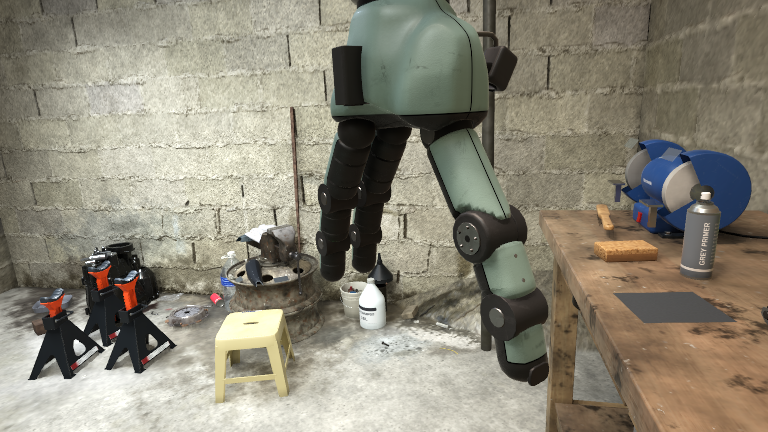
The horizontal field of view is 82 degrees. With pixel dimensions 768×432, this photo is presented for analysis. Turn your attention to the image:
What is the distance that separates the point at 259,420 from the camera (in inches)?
72.25

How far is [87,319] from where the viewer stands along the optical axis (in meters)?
2.834

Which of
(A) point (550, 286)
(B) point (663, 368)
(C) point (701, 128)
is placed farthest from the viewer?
(A) point (550, 286)

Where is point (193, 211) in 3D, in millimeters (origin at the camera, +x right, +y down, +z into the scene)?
(-1269, -30, 2975)

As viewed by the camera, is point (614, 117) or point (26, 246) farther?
point (26, 246)

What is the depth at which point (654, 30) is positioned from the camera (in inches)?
84.32

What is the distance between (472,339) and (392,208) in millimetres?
879

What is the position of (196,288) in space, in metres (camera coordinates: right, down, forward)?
(-1.314, 0.508, 3.132)

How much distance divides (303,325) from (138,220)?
1499 millimetres

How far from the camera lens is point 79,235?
3.219m

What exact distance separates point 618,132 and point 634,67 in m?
0.326

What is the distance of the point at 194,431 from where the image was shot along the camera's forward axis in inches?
70.46

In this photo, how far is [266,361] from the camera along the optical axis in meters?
2.263

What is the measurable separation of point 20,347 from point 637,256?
3.102 meters

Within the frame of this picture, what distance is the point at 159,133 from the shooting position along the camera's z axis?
2888mm

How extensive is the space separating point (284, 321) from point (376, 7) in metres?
2.055

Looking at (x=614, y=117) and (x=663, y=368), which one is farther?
(x=614, y=117)

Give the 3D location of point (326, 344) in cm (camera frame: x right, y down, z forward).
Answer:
(-30.9, 69.0, 239.7)

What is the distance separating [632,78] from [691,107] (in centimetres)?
57.9

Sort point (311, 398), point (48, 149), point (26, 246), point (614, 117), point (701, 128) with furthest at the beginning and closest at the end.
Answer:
point (26, 246), point (48, 149), point (614, 117), point (311, 398), point (701, 128)

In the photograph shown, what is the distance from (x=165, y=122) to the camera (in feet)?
9.386

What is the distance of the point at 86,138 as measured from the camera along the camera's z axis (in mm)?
3008

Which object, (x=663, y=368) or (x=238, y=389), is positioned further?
(x=238, y=389)
